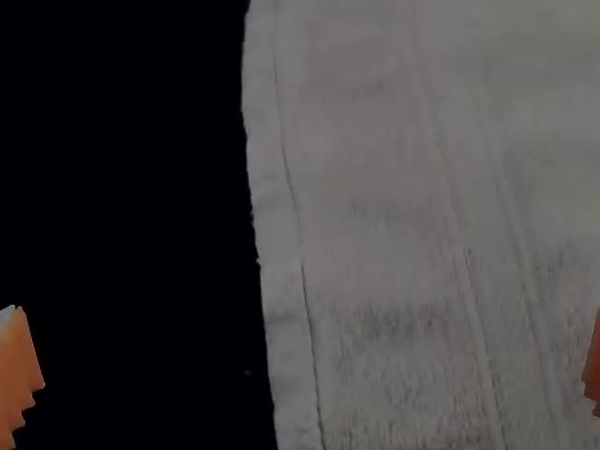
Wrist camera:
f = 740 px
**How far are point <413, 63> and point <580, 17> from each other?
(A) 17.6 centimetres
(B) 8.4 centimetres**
(B)

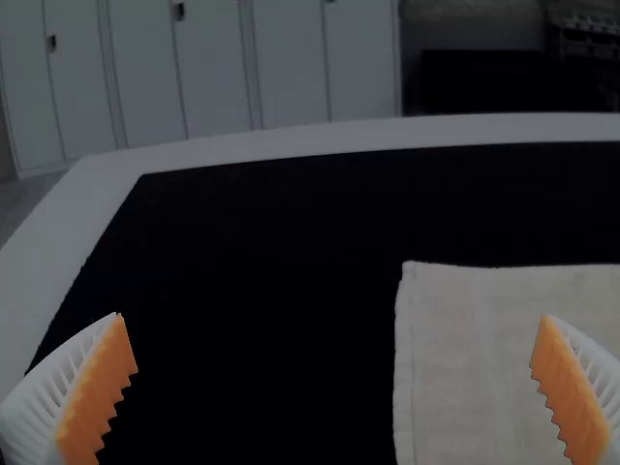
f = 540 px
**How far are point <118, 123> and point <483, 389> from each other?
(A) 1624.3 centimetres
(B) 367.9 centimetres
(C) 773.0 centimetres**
(B)

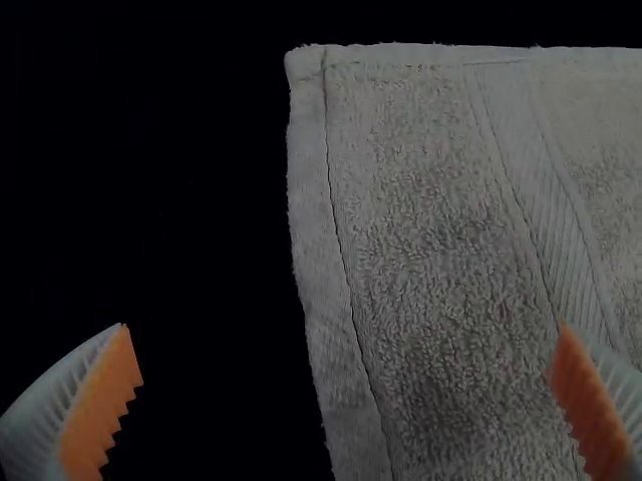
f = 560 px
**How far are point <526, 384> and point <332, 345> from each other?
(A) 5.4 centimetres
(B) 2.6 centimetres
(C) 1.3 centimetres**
(A)

